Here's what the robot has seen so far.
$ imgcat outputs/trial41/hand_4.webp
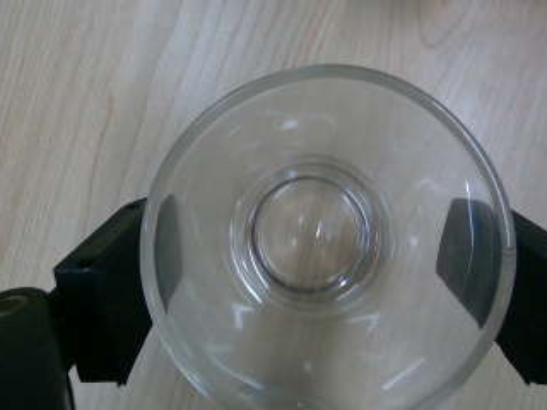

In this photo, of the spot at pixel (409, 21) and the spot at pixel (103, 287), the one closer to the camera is the spot at pixel (103, 287).
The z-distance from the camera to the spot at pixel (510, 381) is 15 cm.
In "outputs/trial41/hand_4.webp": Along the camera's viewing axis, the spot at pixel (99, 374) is 7 cm out.
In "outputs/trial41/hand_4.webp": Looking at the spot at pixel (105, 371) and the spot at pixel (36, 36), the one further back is the spot at pixel (36, 36).
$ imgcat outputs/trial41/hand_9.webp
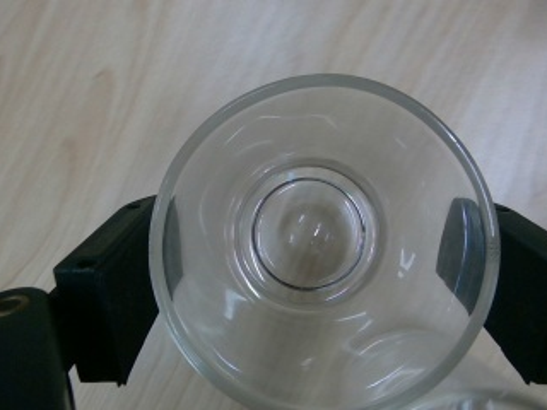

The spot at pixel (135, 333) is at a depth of 8 cm.
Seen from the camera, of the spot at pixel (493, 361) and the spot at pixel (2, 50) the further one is the spot at pixel (2, 50).
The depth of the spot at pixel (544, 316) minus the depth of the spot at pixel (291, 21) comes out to -12 cm.
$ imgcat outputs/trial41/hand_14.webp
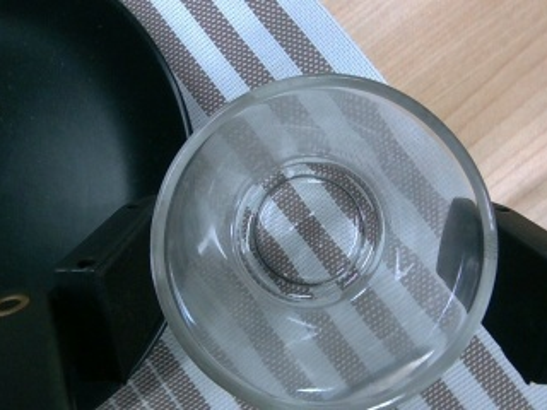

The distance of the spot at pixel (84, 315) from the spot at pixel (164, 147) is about 9 cm.
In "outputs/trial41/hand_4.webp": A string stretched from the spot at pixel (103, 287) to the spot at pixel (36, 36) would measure 16 cm.
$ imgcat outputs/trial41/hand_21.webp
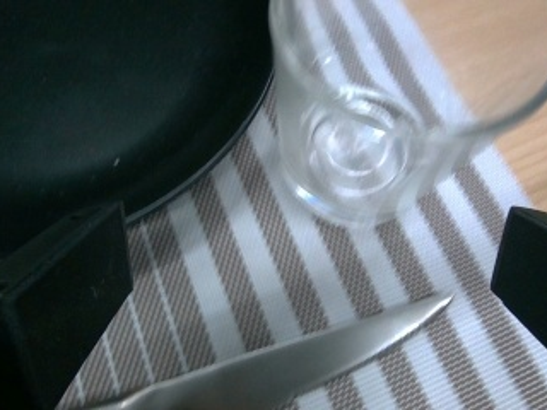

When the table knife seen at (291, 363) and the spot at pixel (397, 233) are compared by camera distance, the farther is the spot at pixel (397, 233).
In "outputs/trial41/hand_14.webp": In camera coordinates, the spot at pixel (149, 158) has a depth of 16 cm.
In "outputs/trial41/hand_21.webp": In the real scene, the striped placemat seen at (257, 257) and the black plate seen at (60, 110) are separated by 11 cm, point to point.
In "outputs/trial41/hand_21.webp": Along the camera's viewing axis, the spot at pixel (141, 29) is 18 cm out.
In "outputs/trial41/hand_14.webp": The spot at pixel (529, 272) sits 7 cm from the camera.
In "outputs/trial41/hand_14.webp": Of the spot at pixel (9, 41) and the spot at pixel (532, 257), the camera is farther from the spot at pixel (9, 41).
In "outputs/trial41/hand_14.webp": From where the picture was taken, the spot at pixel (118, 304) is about 7 cm away.
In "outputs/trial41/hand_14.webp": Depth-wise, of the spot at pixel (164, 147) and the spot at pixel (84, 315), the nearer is the spot at pixel (84, 315).
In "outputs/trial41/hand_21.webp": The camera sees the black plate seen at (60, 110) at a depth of 17 cm.
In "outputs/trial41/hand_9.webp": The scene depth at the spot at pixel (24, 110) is 21 cm.
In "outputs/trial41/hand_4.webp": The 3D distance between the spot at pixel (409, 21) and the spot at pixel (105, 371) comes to 17 cm.
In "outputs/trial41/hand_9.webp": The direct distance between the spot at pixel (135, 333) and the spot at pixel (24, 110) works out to 19 cm.
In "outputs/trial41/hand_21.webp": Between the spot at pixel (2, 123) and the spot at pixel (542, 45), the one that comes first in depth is the spot at pixel (2, 123).
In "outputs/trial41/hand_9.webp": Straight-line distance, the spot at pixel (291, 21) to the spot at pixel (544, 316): 17 cm.
